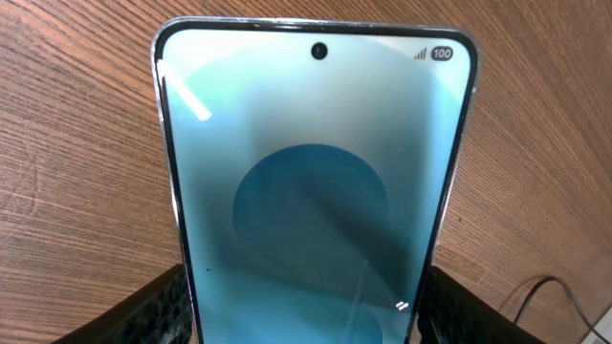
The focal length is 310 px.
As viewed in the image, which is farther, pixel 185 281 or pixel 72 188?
pixel 72 188

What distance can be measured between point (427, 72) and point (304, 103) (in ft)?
0.091

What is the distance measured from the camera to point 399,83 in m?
0.068

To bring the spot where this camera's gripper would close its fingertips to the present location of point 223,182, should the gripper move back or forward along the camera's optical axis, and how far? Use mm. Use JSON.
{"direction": "back", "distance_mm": 20}

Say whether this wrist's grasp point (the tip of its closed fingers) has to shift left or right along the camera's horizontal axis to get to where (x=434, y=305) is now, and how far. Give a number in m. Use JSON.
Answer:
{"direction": "right", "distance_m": 0.034}

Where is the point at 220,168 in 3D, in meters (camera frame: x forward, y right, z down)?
(0.074, -0.020, -0.001)

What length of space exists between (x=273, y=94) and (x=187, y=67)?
20 millimetres

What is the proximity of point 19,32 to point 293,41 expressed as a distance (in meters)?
0.109

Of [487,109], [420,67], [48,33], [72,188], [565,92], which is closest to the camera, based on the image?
[420,67]

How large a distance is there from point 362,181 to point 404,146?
0.50 inches

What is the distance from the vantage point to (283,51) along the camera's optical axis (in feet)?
0.223

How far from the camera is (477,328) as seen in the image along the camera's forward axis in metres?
0.061

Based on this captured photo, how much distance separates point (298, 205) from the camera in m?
0.079

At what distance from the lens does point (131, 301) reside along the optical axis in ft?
0.224

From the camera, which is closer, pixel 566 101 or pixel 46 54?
pixel 46 54

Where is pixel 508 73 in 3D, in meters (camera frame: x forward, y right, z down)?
(0.206, 0.136, -0.067)

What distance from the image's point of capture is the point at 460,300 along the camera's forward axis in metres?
0.071

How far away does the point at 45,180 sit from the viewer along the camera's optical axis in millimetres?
128

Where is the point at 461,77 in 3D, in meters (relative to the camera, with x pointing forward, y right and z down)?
(0.067, 0.034, -0.021)

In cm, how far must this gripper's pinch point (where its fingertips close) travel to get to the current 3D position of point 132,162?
9.6

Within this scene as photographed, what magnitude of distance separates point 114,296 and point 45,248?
1.58 inches

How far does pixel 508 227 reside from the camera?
0.272 meters

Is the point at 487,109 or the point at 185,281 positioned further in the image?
the point at 487,109

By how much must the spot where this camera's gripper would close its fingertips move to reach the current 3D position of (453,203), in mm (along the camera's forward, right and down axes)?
(137, 112, -11)

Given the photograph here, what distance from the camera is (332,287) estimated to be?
8.7 cm

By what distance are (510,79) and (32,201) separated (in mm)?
276

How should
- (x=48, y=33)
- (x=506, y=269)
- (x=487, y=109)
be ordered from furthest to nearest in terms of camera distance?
(x=506, y=269), (x=487, y=109), (x=48, y=33)
